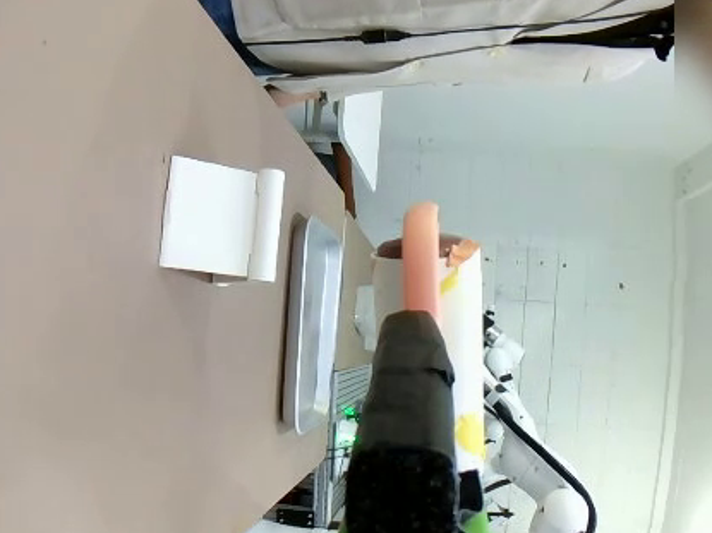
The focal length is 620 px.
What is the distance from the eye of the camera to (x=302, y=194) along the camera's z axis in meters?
1.04

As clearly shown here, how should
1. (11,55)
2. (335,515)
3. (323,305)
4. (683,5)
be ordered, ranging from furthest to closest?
(335,515), (323,305), (683,5), (11,55)

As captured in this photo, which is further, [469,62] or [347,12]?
[469,62]

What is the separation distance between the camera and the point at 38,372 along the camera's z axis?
1.196 ft

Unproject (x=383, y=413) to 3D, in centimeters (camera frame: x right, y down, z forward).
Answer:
(0.5, 2.8, 11.6)

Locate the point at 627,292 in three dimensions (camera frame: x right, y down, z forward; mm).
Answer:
(1703, 141, 3667)

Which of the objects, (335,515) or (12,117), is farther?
(335,515)

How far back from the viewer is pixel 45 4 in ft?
1.11

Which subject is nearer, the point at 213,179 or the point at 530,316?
the point at 213,179

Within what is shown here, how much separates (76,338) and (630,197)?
3865mm

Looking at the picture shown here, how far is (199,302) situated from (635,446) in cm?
367.6

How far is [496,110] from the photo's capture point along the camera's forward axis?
3459mm

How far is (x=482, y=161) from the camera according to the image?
155.44 inches

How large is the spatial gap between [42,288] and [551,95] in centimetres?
320.0

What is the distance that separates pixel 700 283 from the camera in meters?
3.27

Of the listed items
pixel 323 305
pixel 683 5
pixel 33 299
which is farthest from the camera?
pixel 323 305

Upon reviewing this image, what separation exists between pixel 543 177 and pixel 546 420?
1.55 meters

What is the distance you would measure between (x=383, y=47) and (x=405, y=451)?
2.673 ft

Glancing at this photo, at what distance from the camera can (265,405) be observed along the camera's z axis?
872 millimetres

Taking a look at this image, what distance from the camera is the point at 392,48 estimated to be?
84.5 cm

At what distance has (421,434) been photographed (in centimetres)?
10.8

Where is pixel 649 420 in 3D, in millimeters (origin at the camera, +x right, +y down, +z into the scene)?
(1862, 951, 3560)

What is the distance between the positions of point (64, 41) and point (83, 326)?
200 mm
